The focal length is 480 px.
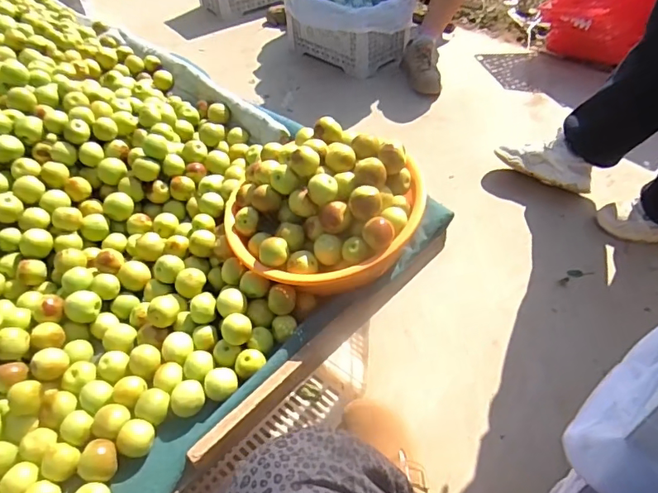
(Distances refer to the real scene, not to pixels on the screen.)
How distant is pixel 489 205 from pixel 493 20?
131.3 centimetres

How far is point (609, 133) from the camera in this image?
1.171 metres

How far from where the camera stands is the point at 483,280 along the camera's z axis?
1175mm

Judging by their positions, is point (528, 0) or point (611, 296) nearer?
point (611, 296)

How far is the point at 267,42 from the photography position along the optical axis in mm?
2132

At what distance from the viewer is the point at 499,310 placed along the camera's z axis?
1.102 m

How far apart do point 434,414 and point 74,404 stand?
645mm

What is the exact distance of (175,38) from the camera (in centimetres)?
226.7

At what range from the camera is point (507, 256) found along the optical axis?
3.992ft

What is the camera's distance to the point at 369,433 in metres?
0.802

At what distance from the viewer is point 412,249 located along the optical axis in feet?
2.162

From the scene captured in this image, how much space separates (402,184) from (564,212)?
0.853 m

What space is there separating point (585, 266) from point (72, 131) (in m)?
1.127

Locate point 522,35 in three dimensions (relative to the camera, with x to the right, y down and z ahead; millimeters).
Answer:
(842, -914, 2103)

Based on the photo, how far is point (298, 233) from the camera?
61.9 cm

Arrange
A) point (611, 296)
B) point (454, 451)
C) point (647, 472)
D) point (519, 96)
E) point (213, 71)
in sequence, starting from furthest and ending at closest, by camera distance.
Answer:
point (213, 71) > point (519, 96) > point (611, 296) > point (454, 451) > point (647, 472)

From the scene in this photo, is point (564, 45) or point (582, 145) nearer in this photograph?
point (582, 145)

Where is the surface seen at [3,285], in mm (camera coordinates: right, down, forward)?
(-436, 53, 649)

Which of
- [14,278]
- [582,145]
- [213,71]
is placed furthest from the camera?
[213,71]

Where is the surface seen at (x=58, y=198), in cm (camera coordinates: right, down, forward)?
(-39.4, -6.9, 70.5)

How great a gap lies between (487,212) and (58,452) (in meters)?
1.140

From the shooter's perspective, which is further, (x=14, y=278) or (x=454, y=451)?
(x=454, y=451)

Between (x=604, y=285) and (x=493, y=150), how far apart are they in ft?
1.795
